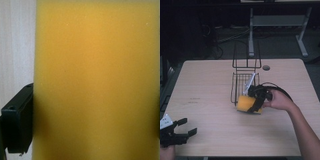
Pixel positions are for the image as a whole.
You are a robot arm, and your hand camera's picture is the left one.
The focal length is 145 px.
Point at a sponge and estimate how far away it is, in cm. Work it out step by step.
Location: (97, 76)
Endpoints: (34, 79), (159, 79)
Span in pixels = 159 - 34 = 125 px
True span ≈ 6.7 cm
Distance from the camera = focal length · true span / span in pixels = 145 · 6.7 / 125 = 7.8 cm
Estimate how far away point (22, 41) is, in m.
0.18
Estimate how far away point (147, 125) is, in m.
0.07
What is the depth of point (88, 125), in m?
0.07
